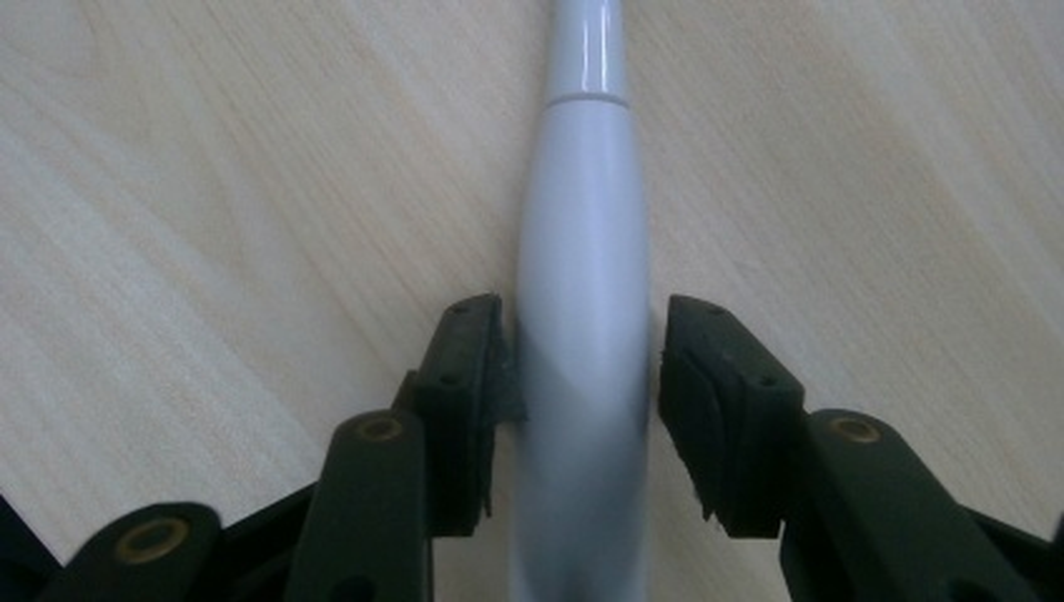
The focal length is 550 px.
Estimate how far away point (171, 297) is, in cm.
10.9
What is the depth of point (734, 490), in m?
0.072
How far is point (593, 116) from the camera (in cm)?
10.3
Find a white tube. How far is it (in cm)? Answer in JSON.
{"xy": [578, 558], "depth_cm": 8.4}
